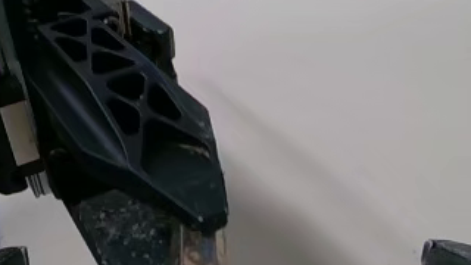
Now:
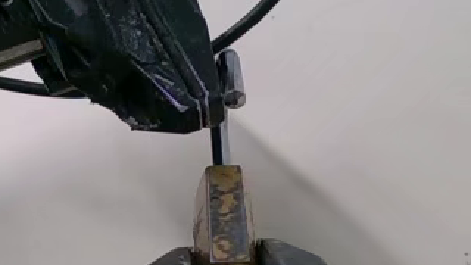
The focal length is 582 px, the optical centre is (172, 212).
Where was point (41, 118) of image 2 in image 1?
hidden
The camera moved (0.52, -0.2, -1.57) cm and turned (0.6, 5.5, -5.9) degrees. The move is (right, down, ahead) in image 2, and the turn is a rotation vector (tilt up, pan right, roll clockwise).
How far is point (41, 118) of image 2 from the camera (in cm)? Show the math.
Match in image 1: hidden, so can't triangulate
Depth by eye ≈ 39.4 cm
